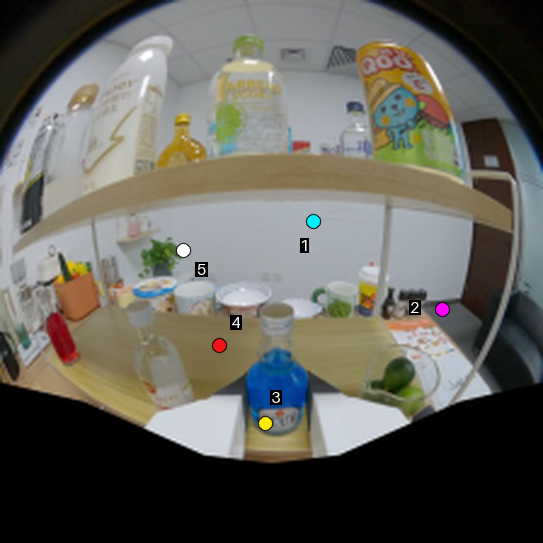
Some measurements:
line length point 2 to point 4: 276.8 centimeters
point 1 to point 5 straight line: 131.3 centimeters
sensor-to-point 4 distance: 23.5 centimeters
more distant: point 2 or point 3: point 2
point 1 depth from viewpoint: 184.8 centimeters
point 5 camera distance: 201.6 centimeters
